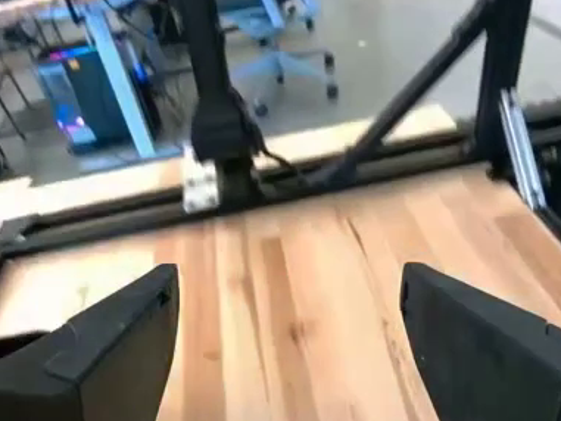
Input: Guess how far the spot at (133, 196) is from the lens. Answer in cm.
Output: about 73.3 cm
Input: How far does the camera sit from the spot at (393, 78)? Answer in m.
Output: about 2.636 m
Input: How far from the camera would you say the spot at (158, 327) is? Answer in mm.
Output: about 86 mm
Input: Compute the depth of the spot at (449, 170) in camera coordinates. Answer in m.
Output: about 0.702 m
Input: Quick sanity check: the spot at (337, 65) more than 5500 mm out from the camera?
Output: no
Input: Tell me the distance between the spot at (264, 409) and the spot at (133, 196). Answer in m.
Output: about 0.406 m
